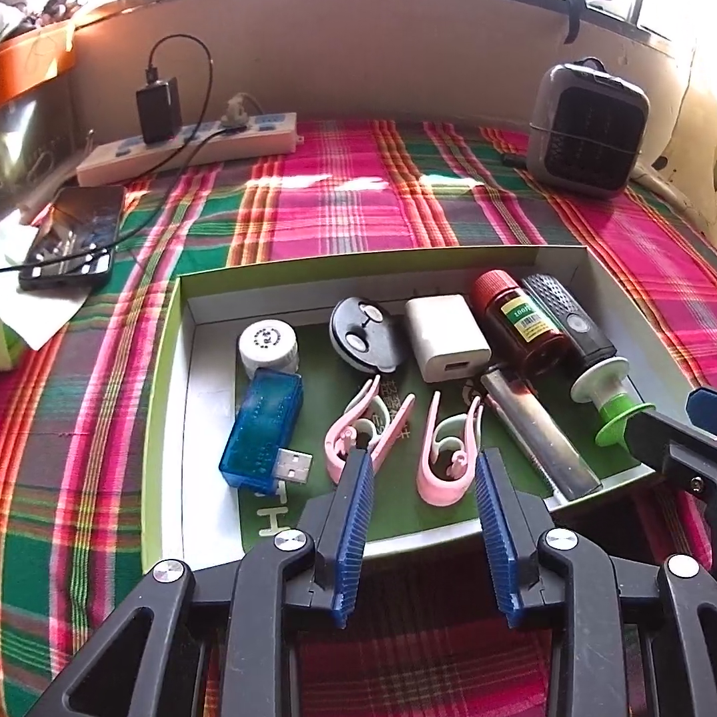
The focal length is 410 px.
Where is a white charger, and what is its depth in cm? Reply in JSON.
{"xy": [449, 343], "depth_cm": 18.7}
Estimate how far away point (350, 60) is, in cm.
41.8
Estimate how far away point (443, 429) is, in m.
0.17
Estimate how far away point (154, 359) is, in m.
0.18
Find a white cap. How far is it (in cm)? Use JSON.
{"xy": [267, 343], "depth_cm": 17.6}
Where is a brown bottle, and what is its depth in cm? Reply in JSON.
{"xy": [519, 331], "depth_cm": 18.8}
